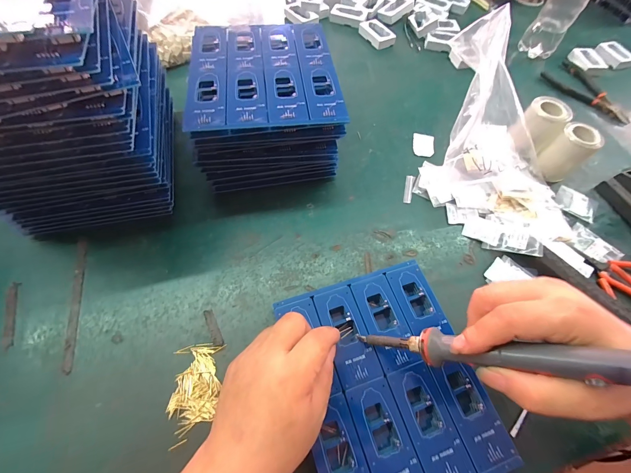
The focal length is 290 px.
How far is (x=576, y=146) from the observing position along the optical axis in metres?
0.36

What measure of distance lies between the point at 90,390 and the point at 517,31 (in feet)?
3.12

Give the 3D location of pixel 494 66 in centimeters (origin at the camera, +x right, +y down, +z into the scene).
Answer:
(22.0, -20.9, 35.2)

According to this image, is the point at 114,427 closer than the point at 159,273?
Yes

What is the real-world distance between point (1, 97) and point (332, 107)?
0.25 metres

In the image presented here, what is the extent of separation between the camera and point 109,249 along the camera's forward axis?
331mm

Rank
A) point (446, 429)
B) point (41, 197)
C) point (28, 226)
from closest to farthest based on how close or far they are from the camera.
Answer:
1. point (446, 429)
2. point (41, 197)
3. point (28, 226)

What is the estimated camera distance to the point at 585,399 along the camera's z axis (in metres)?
0.17

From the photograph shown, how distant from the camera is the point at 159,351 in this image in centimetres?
28.3

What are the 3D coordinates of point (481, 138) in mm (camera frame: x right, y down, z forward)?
(218, -129, 377)

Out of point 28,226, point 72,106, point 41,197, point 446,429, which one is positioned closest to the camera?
point 72,106

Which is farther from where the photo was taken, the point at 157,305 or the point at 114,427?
the point at 157,305

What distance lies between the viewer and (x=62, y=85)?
19.4cm

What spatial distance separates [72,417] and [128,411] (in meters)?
0.05

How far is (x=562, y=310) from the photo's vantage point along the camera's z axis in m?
0.17

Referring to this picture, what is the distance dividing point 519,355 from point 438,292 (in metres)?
0.14

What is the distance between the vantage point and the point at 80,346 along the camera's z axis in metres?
0.28

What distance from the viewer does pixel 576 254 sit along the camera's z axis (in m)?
0.35

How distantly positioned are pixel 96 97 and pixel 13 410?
28.8cm

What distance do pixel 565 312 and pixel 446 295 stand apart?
0.15 meters

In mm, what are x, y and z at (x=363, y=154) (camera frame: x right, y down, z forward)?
(69, -118, 412)

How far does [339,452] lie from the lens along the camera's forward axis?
9.81 inches

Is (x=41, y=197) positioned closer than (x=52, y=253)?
Yes
